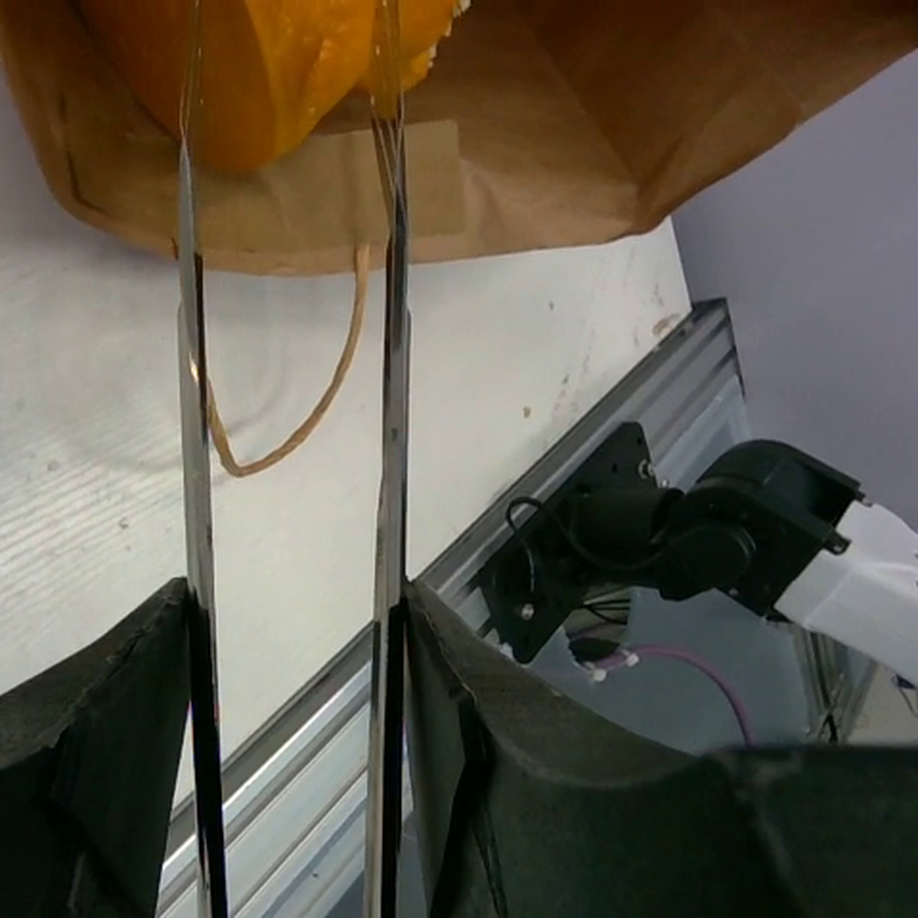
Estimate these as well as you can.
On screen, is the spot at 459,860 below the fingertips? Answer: Yes.
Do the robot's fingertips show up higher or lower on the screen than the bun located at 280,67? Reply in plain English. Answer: The robot's fingertips are lower in the picture.
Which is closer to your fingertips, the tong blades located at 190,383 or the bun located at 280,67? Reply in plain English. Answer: It's the bun that's closer.
